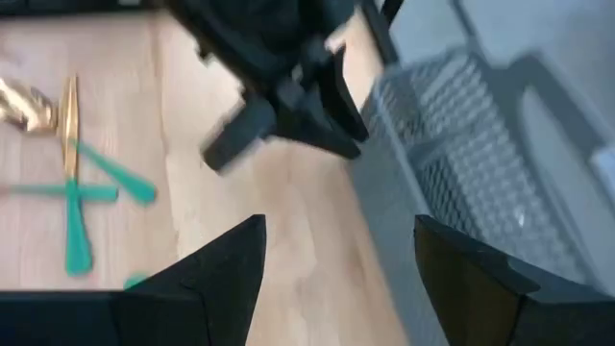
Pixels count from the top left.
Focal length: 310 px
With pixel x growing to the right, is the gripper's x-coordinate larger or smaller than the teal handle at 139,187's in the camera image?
larger

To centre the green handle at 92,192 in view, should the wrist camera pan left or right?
left

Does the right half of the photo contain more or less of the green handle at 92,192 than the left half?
less

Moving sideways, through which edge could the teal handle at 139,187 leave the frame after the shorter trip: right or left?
left

